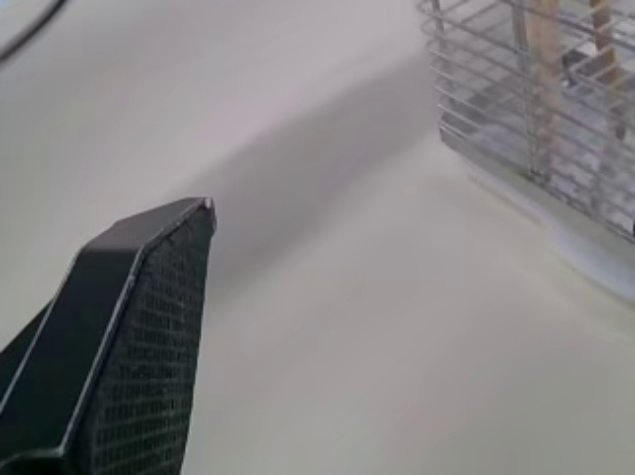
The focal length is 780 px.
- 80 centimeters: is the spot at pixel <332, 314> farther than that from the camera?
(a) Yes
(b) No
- b
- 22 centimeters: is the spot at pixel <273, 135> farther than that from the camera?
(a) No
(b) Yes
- b
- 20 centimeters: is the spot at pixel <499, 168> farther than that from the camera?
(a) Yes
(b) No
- a
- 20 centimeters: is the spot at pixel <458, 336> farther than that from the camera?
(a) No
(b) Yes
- b
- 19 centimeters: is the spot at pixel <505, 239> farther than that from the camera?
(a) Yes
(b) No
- a
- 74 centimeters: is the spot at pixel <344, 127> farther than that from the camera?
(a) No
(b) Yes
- a
